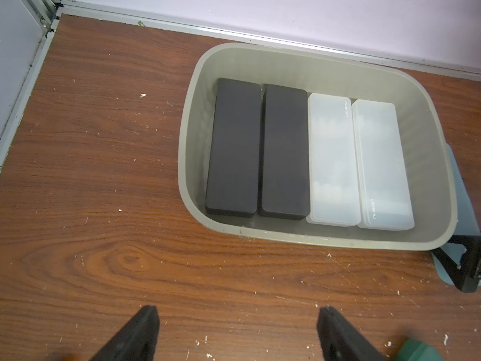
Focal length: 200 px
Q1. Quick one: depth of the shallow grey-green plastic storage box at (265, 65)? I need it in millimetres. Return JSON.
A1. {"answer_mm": 310}

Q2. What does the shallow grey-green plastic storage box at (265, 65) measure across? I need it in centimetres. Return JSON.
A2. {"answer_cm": 36.5}

